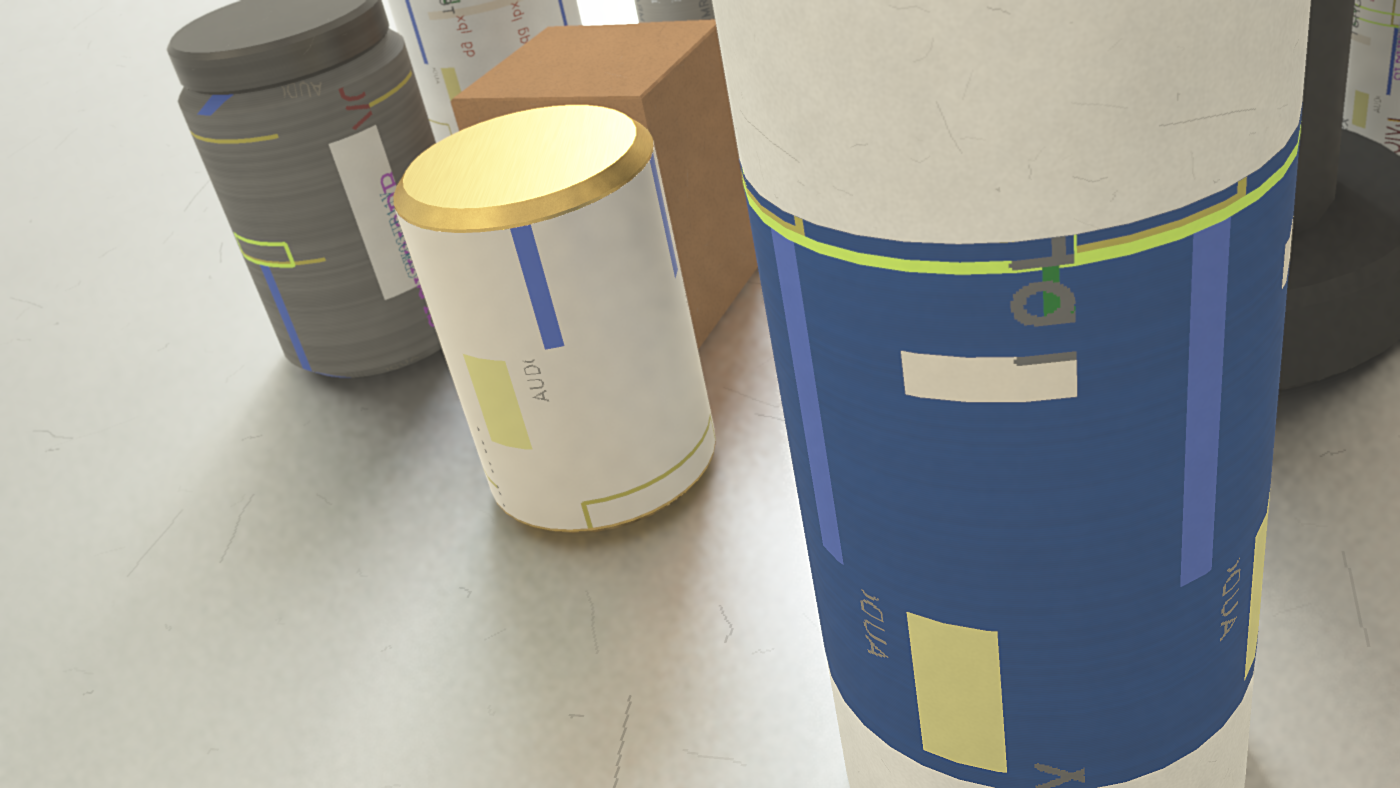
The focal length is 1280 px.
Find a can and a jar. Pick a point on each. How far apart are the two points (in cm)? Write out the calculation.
Can: at (562, 313), depth ≈ 34.3 cm
Jar: at (314, 171), depth ≈ 44.1 cm
Offset in the image plane ≈ 11.0 cm
Depth offset = 44.1 - 34.3 = 9.8 cm
Straight-line distance = sqrt(offset in the image plane^2 + depth offset^2) = sqrt(11.0^2 + 9.8^2) = 14.7 cm
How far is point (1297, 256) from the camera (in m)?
0.381
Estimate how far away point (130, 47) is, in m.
0.979
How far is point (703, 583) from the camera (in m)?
0.361
